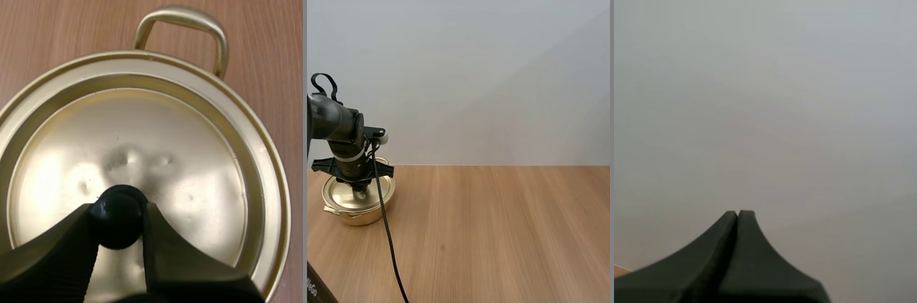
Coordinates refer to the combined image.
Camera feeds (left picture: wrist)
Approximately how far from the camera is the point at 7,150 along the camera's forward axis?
14.5cm

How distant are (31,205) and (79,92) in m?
0.076

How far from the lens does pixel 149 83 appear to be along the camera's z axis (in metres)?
0.150

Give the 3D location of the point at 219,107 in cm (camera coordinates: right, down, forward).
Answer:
(3.9, -2.6, 14.2)

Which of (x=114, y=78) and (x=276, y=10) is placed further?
(x=276, y=10)

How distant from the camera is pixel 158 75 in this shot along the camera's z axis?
0.146 metres

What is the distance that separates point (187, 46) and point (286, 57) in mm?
85

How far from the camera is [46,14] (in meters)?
0.254

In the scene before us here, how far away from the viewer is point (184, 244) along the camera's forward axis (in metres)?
0.076

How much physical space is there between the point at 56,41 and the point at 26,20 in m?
0.048

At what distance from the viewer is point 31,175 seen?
151 mm

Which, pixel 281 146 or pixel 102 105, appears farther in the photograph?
pixel 281 146

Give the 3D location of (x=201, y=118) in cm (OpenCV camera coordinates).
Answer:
(3.0, -2.0, 15.0)

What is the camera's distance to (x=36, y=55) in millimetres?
248

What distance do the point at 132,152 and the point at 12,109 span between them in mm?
77

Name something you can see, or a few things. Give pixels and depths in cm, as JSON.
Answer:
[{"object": "lid", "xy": [192, 158], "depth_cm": 14.8}]

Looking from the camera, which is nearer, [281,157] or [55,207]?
[55,207]

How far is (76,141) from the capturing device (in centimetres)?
15.1
